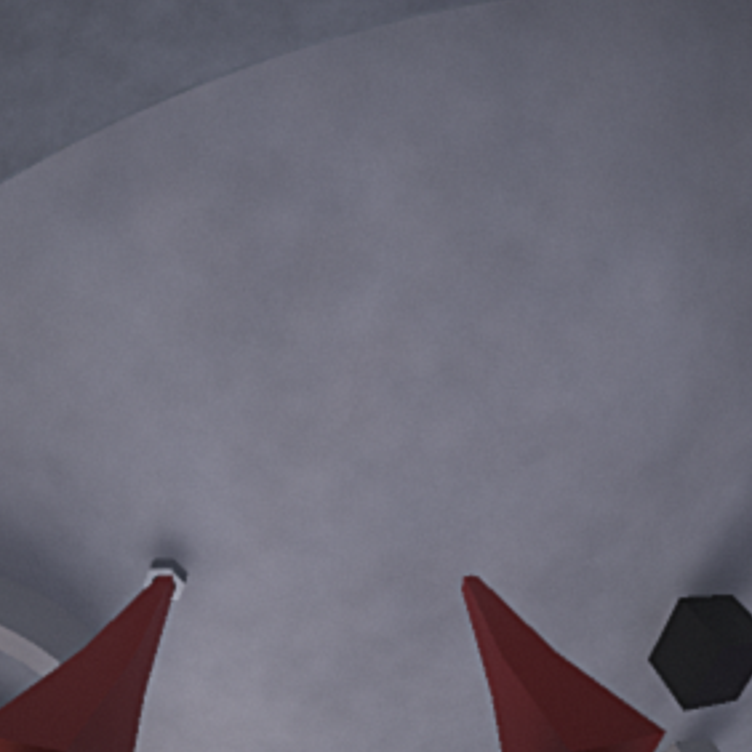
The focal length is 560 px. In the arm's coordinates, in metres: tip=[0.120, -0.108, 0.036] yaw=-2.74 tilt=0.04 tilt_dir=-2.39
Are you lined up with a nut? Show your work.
Nut: at (169, 569)
Where the gripper would land: (314, 519)
Offset right in the picture ≈ -0.048 m
Offset up in the picture ≈ -0.016 m
Picture right, in the arm's axes = (cos(yaw), sin(yaw)) = (cos(-2.74), sin(-2.74)) = (-0.920, -0.391)
Picture up, in the arm's axes = (-sin(yaw), cos(yaw)) = (0.391, -0.920)
Move = offset right × picture right + offset up × picture up = -0.048 × (-0.920, -0.391) + (-0.016) × (0.391, -0.920) = (0.038, 0.033) m
Target = tip + move = (0.120, -0.108) + (0.038, 0.033) = (0.158, -0.075) m
Length of the move = √(0.038² + 0.033²) = 0.050 m
Lined up (within 0.02 m)? 0.050 ≥ 0.02, so no
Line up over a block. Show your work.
Block: at (710, 652)
Where the gripper would land: (314, 519)
Offset right in the picture ≈ 0.157 m
Offset up in the picture ≈ -0.056 m
Picture right, in the arm's axes = (cos(yaw), sin(yaw)) = (cos(-2.74), sin(-2.74)) = (-0.920, -0.391)
Picture up, in the arm's axes = (-sin(yaw), cos(yaw)) = (0.391, -0.920)
Move = offset right × picture right + offset up × picture up = 0.157 × (-0.920, -0.391) + (-0.056) × (0.391, -0.920) = (-0.166, -0.010) m
Target = tip + move = (0.120, -0.108) + (-0.166, -0.010) = (-0.046, -0.118) m
Length of the move = √((-0.166)² + (-0.010)²) = 0.166 m
Lined up before the move (within 0.02 m)? 0.166 ≥ 0.02, so no
